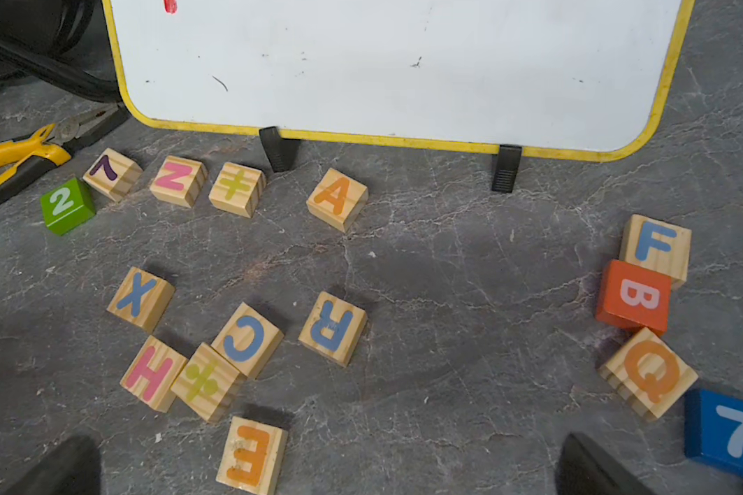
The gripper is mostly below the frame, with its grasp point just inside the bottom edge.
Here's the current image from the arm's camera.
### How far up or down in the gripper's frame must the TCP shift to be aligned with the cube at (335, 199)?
4.7 cm down.

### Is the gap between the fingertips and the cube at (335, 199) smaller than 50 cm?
Yes.

